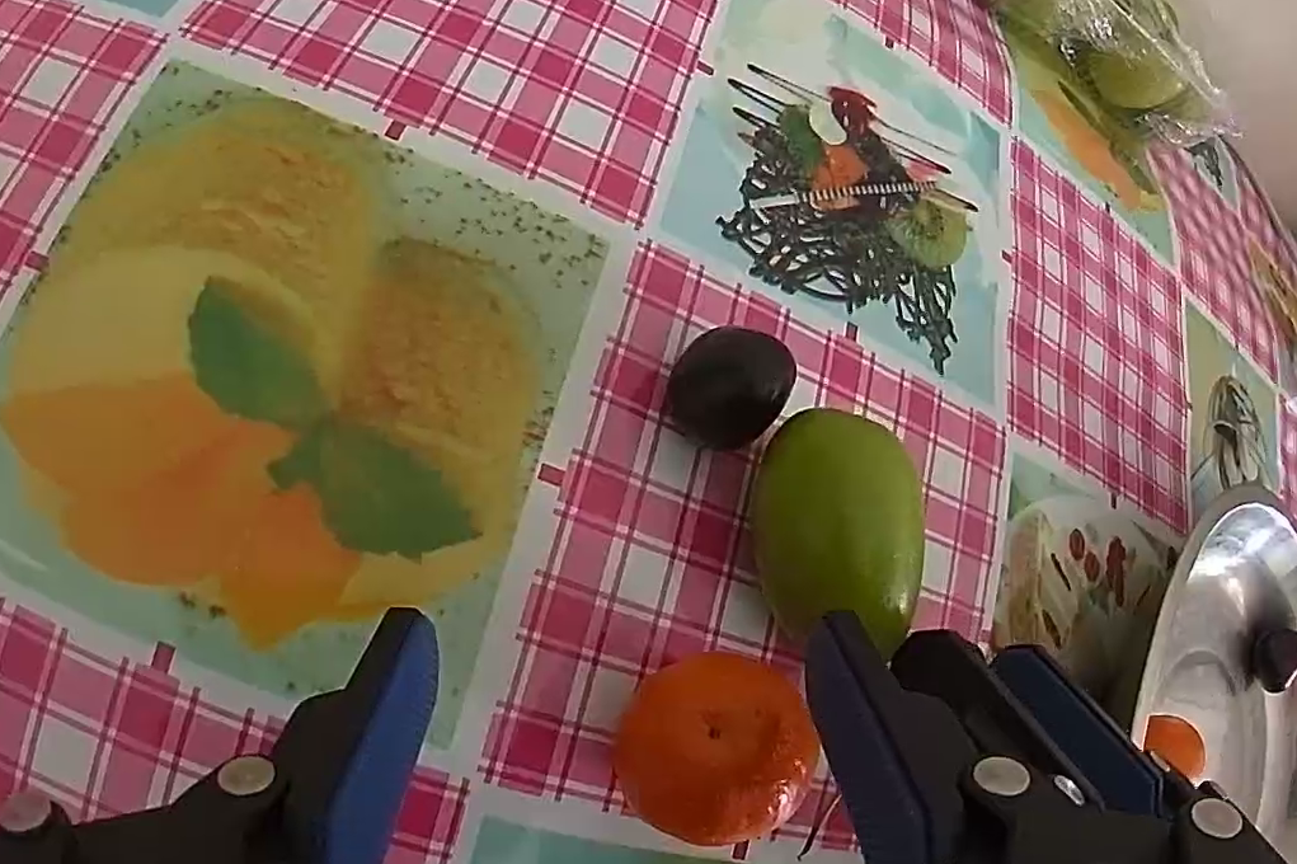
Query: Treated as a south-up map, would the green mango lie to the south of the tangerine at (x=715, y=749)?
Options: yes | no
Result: yes
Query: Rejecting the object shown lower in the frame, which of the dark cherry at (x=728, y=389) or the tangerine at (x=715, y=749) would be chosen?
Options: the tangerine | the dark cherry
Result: the dark cherry
